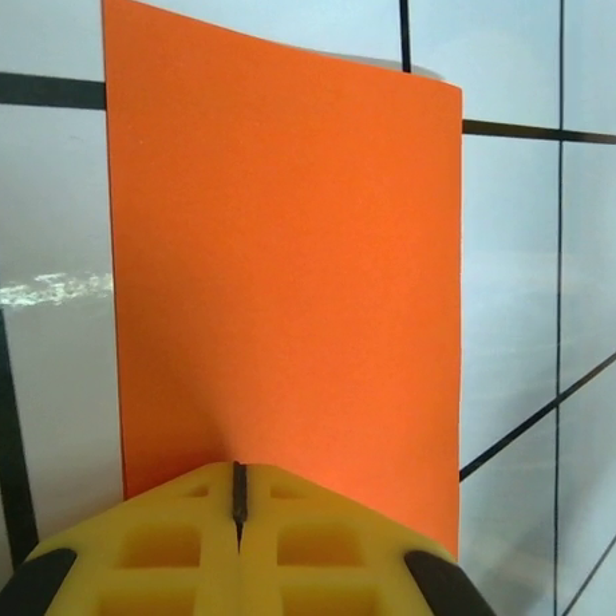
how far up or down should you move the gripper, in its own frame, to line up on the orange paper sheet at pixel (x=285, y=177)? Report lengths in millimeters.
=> up 48 mm
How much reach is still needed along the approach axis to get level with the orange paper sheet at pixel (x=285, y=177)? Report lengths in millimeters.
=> ~32 mm
